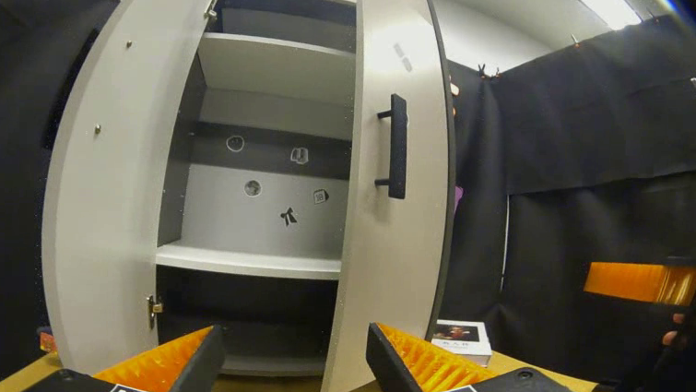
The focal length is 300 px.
For this image, determine the depth of the spot at (162, 96). [meters] Number only.
0.302
Where in the image do you see the small box, and how far from the camera (in meters)?
(460, 339), 0.585m
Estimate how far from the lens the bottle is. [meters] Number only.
Not found
At which pixel can you see a cabinet, and how far away, in meters?
(271, 167), 0.671m
As seen in the photo, which lies farther from the camera: the spot at (73, 209) or the dark bar handle?
dark bar handle
